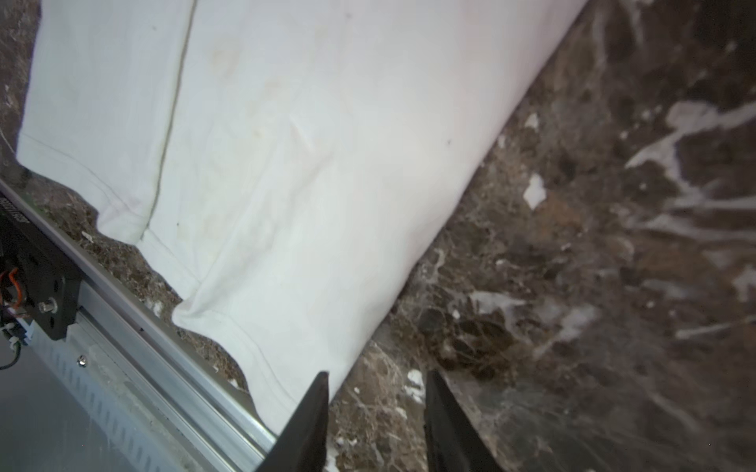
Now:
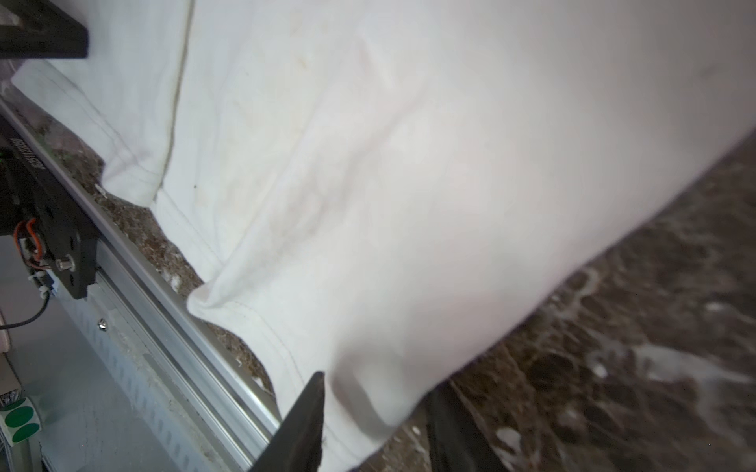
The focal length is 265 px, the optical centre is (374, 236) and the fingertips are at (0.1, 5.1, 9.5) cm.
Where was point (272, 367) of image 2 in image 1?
[244, 362]
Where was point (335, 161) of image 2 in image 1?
[281, 196]
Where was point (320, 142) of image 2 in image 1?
[269, 186]
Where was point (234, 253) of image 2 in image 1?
[210, 271]
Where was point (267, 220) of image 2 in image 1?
[235, 241]
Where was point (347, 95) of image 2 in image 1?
[285, 156]
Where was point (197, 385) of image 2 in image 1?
[177, 402]
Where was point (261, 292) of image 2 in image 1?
[233, 298]
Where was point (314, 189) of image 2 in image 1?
[268, 216]
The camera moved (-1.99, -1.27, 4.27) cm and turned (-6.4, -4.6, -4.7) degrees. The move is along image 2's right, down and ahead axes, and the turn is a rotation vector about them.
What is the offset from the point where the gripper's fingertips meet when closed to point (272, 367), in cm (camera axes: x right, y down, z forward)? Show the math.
In image 1: (244, 362)
Lens distortion: small
Corrected for the turn = (244, 362) rotated by (6.4, 4.6, 4.7) degrees = (266, 315)
Parallax in y = 315 - 367 = -52 px
Pixels from centre = 315 - 236 = 79 px
Depth = (focal length · move down - pixels from centre · move ahead) / parallax = (265 · (-1.27) - 79 · 4.27) / (-52) = (-336.55 - 337.33) / (-52) = -673.88 / (-52) = 13.0 cm
Right of the camera ≈ -5.0 cm
Down from the camera ≈ 6.0 cm
Offset = (right, down, depth) - fingertips = (-5.0, 6.0, 13.0) - (0.1, 5.1, 9.5) = (-5.1, 0.9, 3.5) cm
Would the fingertips close on that exact spot? no
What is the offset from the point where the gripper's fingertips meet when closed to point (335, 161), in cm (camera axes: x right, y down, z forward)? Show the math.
In image 1: (281, 196)
Lens distortion: small
Corrected for the turn = (281, 196) rotated by (6.4, 4.6, 4.7) degrees = (307, 160)
Parallax in x = 307 - 335 = -28 px
Pixels from centre = 307 - 374 = -67 px
Depth = (focal length · move right - pixels from centre · move ahead) / parallax = (265 · (-1.99) - (-67) · 4.27) / (-28) = (-527.35 - (-286.09)) / (-28) = -241.26 / (-28) = 8.6 cm
Right of the camera = (x - centre x) · depth / focal length = (335 - 374) · 8.6 / 265 = -1.3 cm
Down from the camera = (y - centre y) · depth / focal length = (161 - 236) · 8.6 / 265 = -2.4 cm
Offset = (right, down, depth) - fingertips = (-1.3, -2.4, 8.6) - (0.1, 5.1, 9.5) = (-1.4, -7.5, -0.9) cm
Would the fingertips close on that exact spot? no
